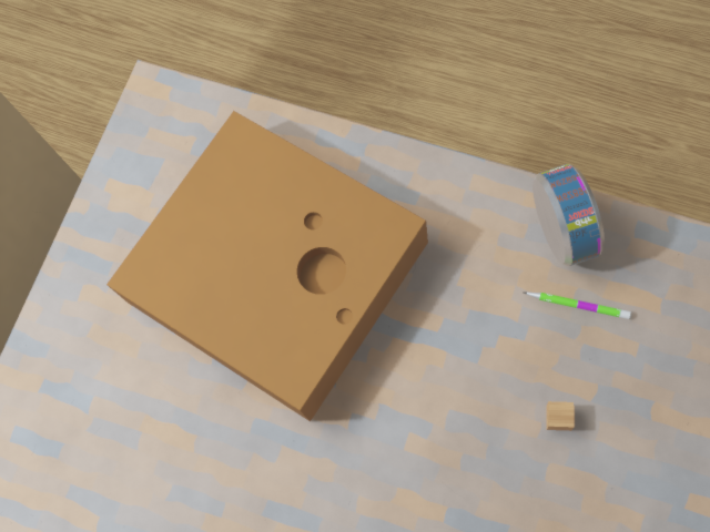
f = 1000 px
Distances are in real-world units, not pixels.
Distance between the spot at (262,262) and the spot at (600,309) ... 29.9 centimetres
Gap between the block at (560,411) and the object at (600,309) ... 8.6 centimetres
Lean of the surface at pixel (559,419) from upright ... 90 deg
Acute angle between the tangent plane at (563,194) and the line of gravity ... 83 deg
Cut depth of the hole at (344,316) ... 0.5 centimetres
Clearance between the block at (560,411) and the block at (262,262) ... 16.6 centimetres
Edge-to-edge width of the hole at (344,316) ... 1.4 centimetres
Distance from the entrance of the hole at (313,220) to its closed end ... 0.8 centimetres
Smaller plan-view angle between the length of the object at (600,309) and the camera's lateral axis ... 15 deg
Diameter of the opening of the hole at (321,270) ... 4.3 centimetres
